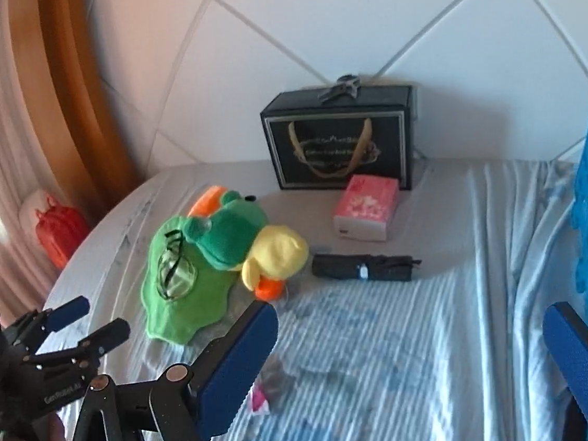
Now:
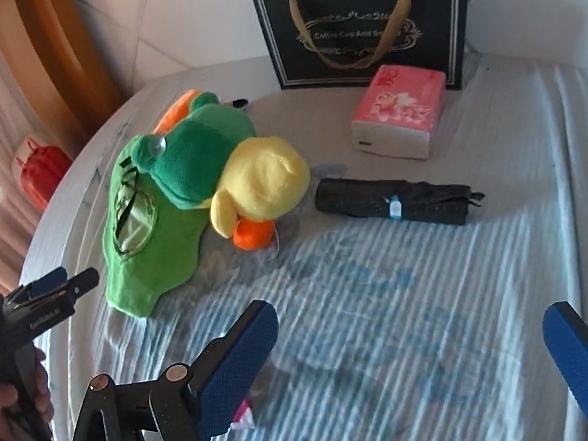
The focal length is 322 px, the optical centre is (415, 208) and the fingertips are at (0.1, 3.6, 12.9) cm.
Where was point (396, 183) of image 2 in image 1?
[364, 256]
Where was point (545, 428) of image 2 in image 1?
[472, 407]
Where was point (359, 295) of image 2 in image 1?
[342, 326]
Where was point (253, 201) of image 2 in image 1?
[273, 266]
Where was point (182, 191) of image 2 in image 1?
[223, 257]
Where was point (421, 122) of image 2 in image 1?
[379, 216]
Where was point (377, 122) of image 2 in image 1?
[351, 217]
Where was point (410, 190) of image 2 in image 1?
[372, 260]
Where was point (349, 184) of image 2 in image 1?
[334, 258]
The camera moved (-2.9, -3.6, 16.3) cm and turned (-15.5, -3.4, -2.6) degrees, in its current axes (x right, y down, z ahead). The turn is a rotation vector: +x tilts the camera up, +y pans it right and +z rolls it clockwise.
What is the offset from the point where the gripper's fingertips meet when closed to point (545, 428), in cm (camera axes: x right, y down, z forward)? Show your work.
Same point in image 1: (472, 407)
Lens distortion: too large to triangulate
Estimated depth ≈ 19.6 cm
Right of the camera ≈ 10.3 cm
Down from the camera ≈ 17.5 cm
Offset = (right, down, depth) - fingertips = (10.3, 17.5, 19.6) - (0.1, 3.6, 12.9) = (10.2, 13.9, 6.7) cm
If I closed now, would that point be between the fingertips? no
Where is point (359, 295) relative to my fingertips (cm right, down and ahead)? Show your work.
Same point in image 1: (342, 326)
Lens distortion: too large to triangulate
Estimated depth ≈ 26.9 cm
Right of the camera ≈ -4.9 cm
Down from the camera ≈ 7.6 cm
Offset = (right, down, depth) - fingertips = (-4.9, 7.6, 26.9) - (0.1, 3.6, 12.9) = (-5.0, 4.0, 14.0) cm
If I closed now, would that point be between the fingertips? no
